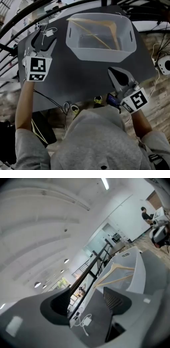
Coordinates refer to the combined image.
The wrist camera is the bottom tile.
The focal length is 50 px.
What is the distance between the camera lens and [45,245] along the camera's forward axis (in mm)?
2706

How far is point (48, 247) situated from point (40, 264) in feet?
5.400

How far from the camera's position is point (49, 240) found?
106.18 inches

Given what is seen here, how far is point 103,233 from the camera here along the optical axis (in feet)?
14.251

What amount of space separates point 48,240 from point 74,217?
2211 mm

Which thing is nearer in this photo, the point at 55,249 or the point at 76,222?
the point at 76,222

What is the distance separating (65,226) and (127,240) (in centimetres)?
441.3

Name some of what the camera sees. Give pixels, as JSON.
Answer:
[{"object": "hanger", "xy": [118, 273]}, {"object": "container", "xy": [138, 274]}]

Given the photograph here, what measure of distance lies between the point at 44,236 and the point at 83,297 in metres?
3.383

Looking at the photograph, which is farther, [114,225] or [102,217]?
[114,225]

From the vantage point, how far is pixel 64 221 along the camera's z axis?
88.73 inches

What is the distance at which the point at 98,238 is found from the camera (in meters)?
4.761

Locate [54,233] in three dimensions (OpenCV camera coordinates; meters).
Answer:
(-1.882, -1.833, 2.515)

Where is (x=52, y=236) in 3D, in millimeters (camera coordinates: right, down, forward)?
(-2042, -1679, 2619)

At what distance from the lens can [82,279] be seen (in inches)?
27.71

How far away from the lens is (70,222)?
257.9 cm

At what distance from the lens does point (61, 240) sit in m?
3.435
